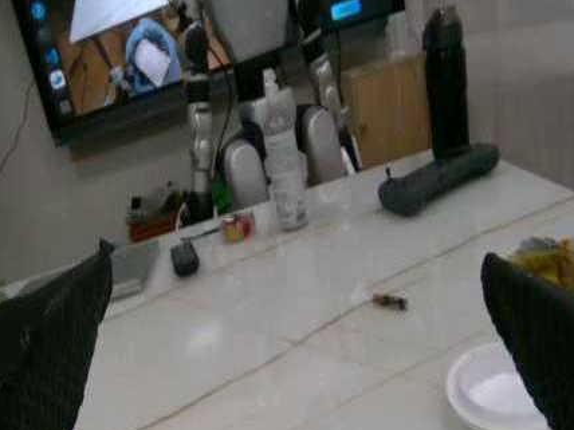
Q: Which of the spot at (x=286, y=149) and the spot at (x=107, y=101) is at the front, depth-wise?
A: Closer: the spot at (x=286, y=149)
Q: Guess how far the spot at (x=494, y=8) is from the lens. I need it in centimetres.
A: The depth is 171.1cm.
Q: How far back from the lens is the spot at (x=531, y=307) in centimetres?
A: Close to 10.2cm.
Q: In this picture, how far from the camera is the spot at (x=11, y=164) in centimetres?
A: Looks like 241.9cm.
Q: Judge whether the spot at (x=319, y=257) lies more than 150cm away from the camera.
A: no
